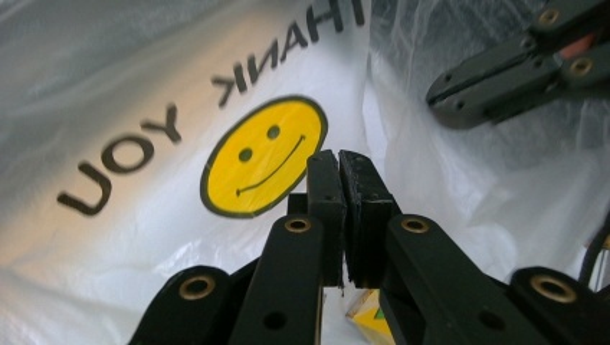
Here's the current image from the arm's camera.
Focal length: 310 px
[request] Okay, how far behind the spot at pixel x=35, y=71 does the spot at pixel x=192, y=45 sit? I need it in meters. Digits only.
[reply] 0.041
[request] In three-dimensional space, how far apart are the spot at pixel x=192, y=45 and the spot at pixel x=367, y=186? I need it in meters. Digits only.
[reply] 0.120
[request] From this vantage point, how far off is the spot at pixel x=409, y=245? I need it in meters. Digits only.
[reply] 0.065
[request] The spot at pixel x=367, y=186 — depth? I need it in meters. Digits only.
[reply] 0.087
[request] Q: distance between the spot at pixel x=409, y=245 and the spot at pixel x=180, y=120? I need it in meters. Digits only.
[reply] 0.153
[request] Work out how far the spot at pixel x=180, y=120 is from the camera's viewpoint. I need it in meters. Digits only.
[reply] 0.178
